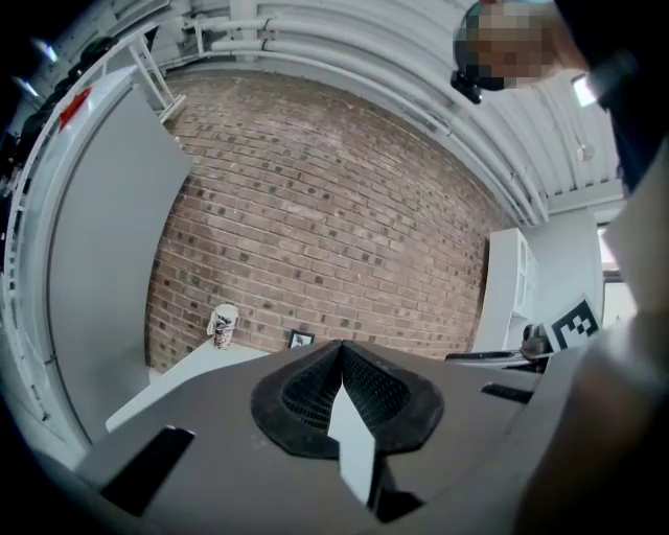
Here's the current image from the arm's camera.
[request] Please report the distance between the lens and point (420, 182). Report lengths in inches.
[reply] Depth: 36.4 in.
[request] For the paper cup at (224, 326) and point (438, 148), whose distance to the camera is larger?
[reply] Point (438, 148) is the farther one.
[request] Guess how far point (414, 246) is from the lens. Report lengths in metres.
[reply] The camera is 0.877 m from point (414, 246).
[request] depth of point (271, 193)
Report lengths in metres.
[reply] 0.684 m, roughly.
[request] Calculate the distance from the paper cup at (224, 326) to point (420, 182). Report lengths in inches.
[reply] I'd say 52.8 in.
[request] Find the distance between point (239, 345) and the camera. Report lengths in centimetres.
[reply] 61.0 cm, roughly.
